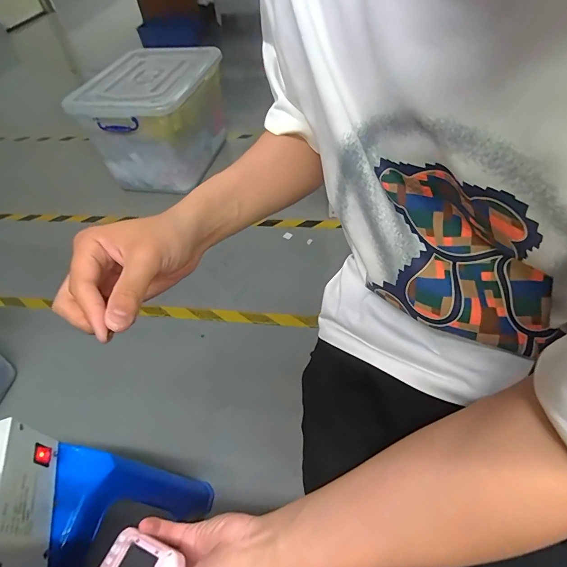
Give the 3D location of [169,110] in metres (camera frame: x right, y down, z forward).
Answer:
(-0.427, -0.650, 1.333)

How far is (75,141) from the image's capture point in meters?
2.081

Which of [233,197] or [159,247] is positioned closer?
[159,247]

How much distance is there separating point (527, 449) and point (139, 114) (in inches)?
59.92

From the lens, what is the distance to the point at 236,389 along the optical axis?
1.103 metres

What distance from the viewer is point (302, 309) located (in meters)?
1.384

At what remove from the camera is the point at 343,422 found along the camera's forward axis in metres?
0.355

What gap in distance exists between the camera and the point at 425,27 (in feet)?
0.615

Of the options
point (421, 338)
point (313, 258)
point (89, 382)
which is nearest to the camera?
point (421, 338)

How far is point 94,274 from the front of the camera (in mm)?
262

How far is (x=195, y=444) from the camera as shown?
101.2cm

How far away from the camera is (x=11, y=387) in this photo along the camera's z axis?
1056mm

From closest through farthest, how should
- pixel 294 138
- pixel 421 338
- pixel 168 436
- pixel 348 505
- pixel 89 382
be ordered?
pixel 348 505
pixel 421 338
pixel 294 138
pixel 168 436
pixel 89 382

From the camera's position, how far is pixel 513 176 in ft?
0.582

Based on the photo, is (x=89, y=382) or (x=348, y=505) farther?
(x=89, y=382)

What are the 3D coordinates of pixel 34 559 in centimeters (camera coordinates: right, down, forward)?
(-29.1, 32.3, 41.6)

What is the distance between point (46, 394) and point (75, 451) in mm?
700

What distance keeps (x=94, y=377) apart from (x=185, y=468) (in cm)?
44.8

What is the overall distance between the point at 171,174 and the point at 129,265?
4.877 ft

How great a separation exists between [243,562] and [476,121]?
33.2cm

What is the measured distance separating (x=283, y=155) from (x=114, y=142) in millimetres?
1290

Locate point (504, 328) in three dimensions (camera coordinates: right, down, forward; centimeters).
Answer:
(16.8, 3.4, 27.0)

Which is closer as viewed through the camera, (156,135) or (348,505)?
(348,505)
